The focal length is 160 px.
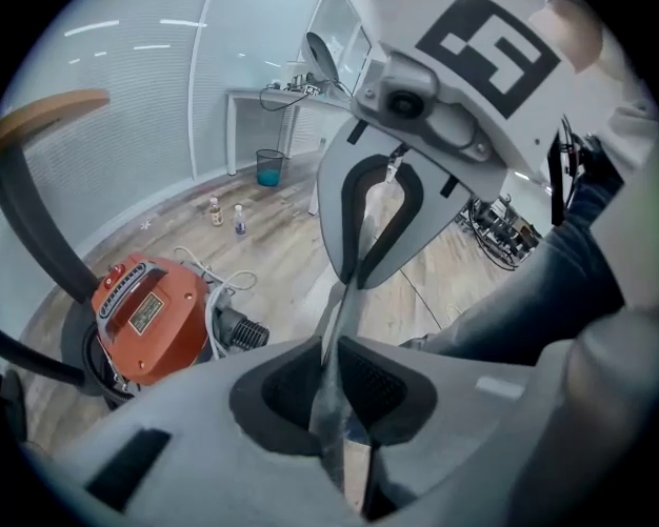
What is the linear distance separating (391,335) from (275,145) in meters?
2.177

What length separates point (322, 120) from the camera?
195.0 centimetres

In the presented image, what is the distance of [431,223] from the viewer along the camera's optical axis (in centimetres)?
9.0

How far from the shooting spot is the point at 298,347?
9.1cm

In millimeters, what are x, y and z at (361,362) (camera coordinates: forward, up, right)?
(78, -54, 17)

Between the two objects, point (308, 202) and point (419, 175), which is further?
point (308, 202)

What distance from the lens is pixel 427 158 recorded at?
3.00 inches

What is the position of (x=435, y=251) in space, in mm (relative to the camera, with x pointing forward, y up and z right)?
(1421, 111, 1063)

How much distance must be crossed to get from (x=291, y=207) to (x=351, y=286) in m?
1.160

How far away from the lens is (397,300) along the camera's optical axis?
88.4 cm

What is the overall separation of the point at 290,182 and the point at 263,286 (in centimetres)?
113.3

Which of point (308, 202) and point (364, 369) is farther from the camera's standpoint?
point (308, 202)

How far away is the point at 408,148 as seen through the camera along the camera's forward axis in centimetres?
8.0

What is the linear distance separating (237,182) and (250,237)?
71.8 centimetres

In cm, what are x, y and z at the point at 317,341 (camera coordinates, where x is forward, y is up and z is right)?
(10.2, -5.3, -0.8)

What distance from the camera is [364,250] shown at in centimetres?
14.1

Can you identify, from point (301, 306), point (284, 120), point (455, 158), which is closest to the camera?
point (455, 158)

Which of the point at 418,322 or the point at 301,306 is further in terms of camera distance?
the point at 418,322

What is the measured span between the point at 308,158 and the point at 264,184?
119.0 centimetres

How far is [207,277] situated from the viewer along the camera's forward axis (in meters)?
0.302

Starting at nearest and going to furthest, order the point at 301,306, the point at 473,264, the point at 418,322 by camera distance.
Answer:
1. the point at 301,306
2. the point at 418,322
3. the point at 473,264

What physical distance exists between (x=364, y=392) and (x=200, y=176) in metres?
1.639

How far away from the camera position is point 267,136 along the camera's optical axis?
4.515ft
